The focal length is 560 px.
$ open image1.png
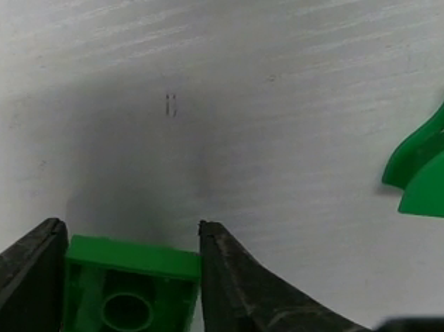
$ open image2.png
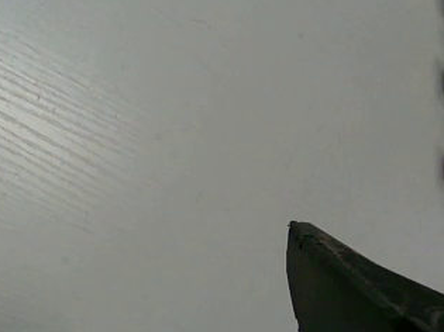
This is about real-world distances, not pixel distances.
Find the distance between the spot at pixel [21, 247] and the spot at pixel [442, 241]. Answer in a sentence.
They're about 38.3 cm apart.
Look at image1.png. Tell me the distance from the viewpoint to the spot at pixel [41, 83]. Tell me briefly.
Close to 13.6 cm.
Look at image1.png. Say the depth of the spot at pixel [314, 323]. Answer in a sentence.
It's 8.1 cm away.
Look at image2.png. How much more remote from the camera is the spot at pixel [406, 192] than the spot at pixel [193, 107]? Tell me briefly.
13.0 cm farther.
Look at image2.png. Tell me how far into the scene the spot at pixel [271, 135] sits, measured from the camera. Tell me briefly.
40.3 cm.
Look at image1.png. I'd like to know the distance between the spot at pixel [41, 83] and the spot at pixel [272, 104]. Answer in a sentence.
That's roughly 5.9 cm.
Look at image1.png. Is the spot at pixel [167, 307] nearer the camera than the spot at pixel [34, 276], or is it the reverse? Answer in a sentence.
That would be the spot at pixel [34, 276].
